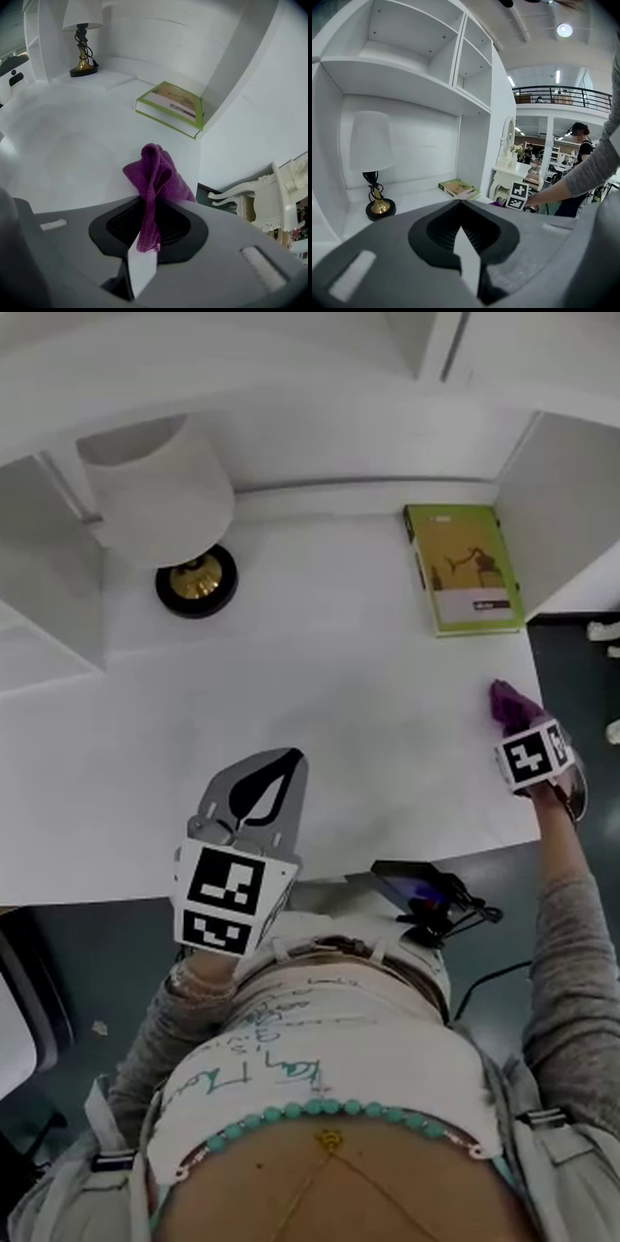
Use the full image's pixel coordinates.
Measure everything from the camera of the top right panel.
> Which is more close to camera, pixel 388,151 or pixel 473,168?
pixel 388,151
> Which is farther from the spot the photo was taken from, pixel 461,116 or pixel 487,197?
pixel 487,197
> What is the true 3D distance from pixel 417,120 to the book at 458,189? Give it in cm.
47.1 centimetres
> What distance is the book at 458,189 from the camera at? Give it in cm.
54.4 centimetres
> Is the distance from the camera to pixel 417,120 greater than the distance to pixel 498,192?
nope
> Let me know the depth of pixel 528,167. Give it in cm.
147.3 centimetres
